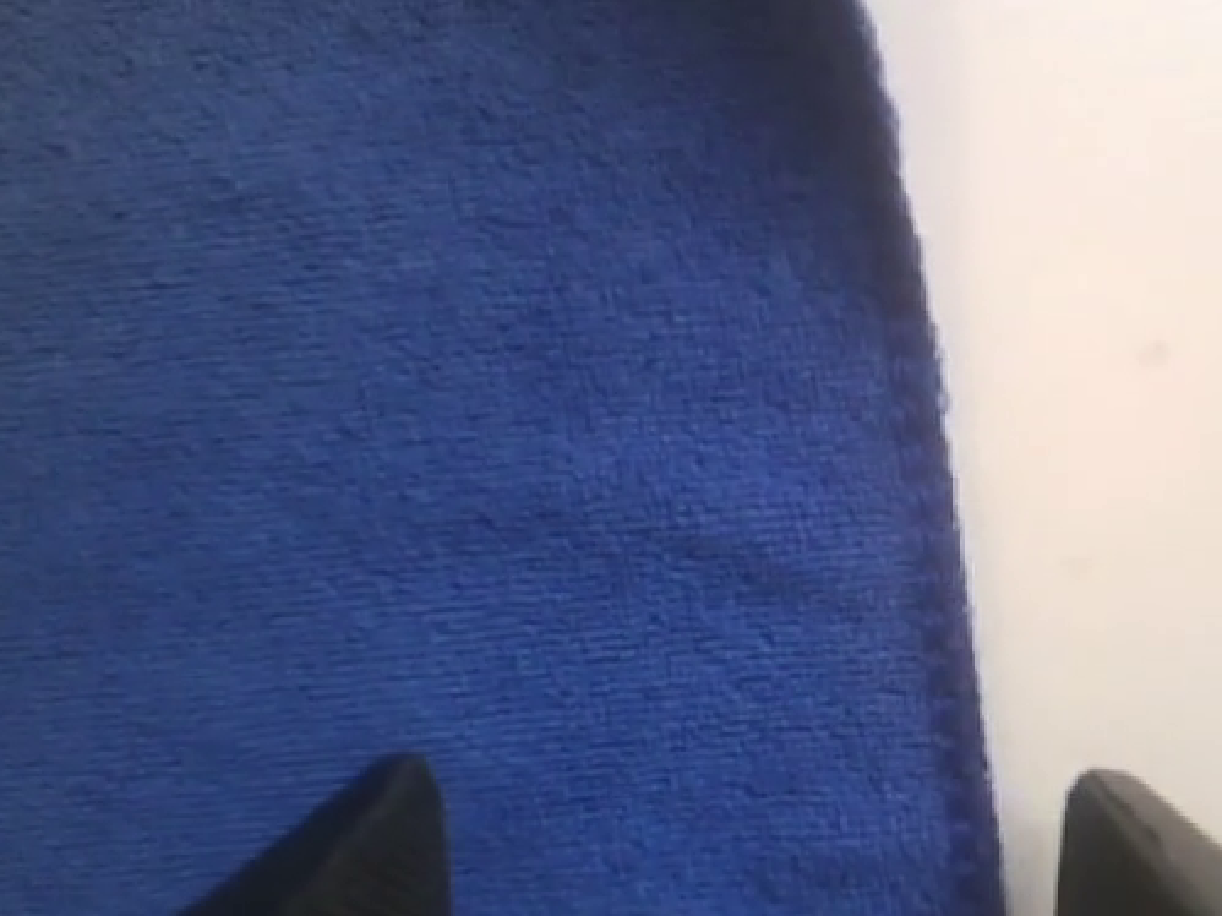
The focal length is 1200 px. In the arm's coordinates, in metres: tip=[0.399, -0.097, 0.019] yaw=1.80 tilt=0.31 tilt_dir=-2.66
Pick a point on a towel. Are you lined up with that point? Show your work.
Towel: at (459, 368)
Going straight down, the gripper lands at: (752, 823)
Offset right in the image ~ -0.034 m
Offset up in the image ~ 0.049 m
Image right, in the arm's axes = (cos(yaw), sin(yaw)) = (cos(1.80), sin(1.80)) = (-0.227, 0.974)
Image up, in the arm's axes = (-sin(yaw), cos(yaw)) = (-0.974, -0.227)
Move = offset right * image right + offset up * image up = -0.034 * (-0.227, 0.974) + 0.049 * (-0.974, -0.227) = (-0.040, -0.044) m
Goal = tip + move = (0.399, -0.097) + (-0.040, -0.044) = (0.359, -0.141) m
Length of the move = sqrt((-0.040)**2 + (-0.044)**2) = 0.059 m
Lined up (within 0.02 m)? 0.059 >= 0.02, so no
